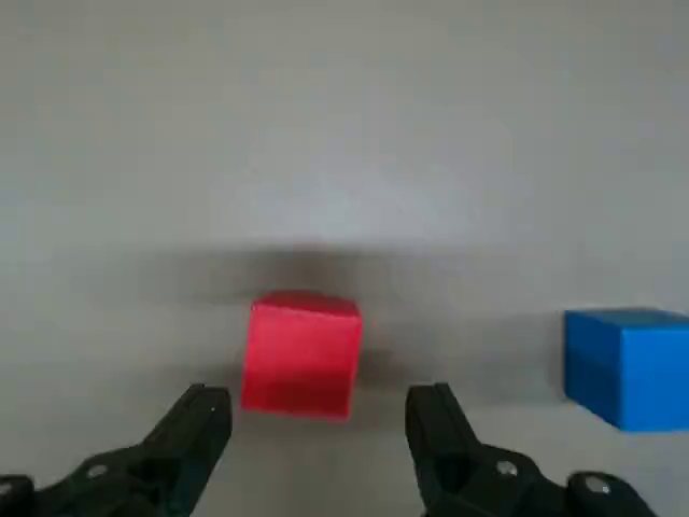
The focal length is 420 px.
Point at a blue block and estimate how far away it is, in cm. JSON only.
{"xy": [628, 366], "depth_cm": 19.0}
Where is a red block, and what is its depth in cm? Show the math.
Pixel: (303, 355)
Edges: (245, 346), (357, 361)
Apparent span = √((357 − 245)² + (361 − 346)²) = 113 px
True span ≈ 4.9 cm
Distance from the camera = focal length × true span / apparent span = 420 × 4.9 / 113 = 18.2 cm
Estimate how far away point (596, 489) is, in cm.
8.4
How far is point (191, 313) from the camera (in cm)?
22.7
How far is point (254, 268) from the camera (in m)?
0.227
